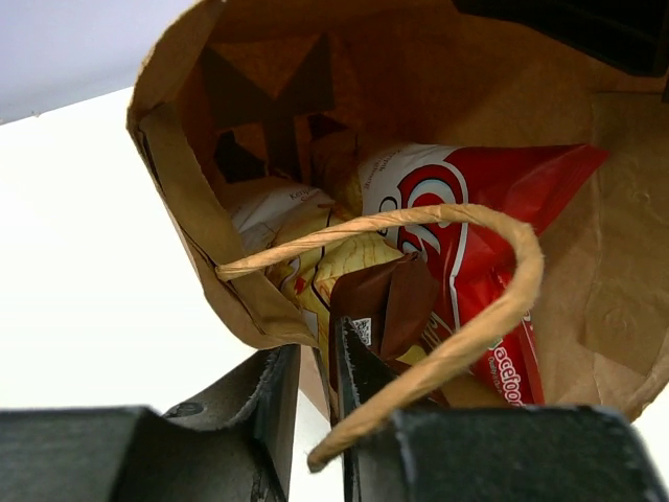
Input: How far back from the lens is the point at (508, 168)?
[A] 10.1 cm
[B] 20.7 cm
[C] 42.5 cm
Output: [B]
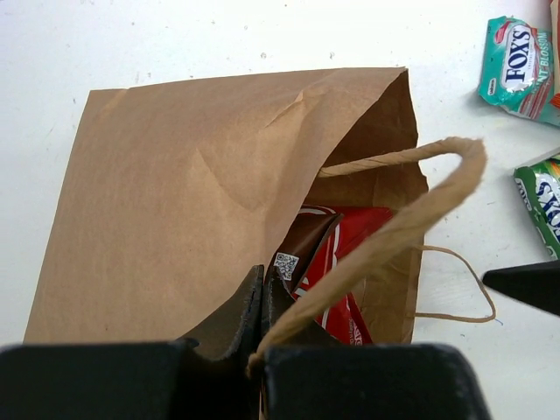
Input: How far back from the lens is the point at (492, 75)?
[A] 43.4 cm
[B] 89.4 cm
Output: [A]
